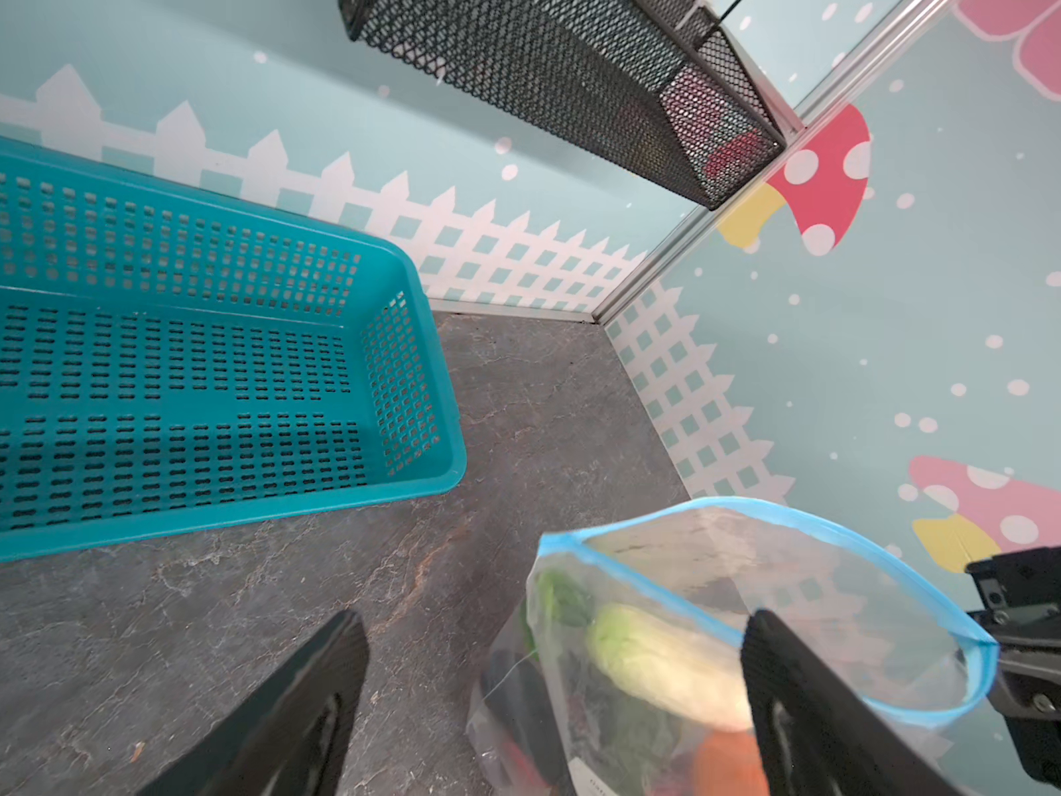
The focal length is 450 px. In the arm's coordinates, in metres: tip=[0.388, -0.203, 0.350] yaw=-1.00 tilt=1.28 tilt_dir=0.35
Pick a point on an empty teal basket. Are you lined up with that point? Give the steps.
Empty teal basket: pixel (184, 359)
Where the gripper would land, going straight down: (244, 769)
Error right in the image ≈ -0.156 m
Error up in the image ≈ 0.257 m
Image right, in the arm's axes = (cos(yaw), sin(yaw)) = (cos(-1.00), sin(-1.00)) = (0.540, -0.841)
Image up, in the arm's axes = (-sin(yaw), cos(yaw)) = (0.841, 0.540)
Move = error right * image right + error up * image up = -0.156 * (0.540, -0.841) + 0.257 * (0.841, 0.540) = (0.132, 0.270) m
New position = tip + move = (0.388, -0.203) + (0.132, 0.270) = (0.520, 0.067) m
Distance to move = sqrt(0.132^2 + 0.270^2) = 0.301 m
Lined up (within 0.02 m)? 0.301 >= 0.02, so no
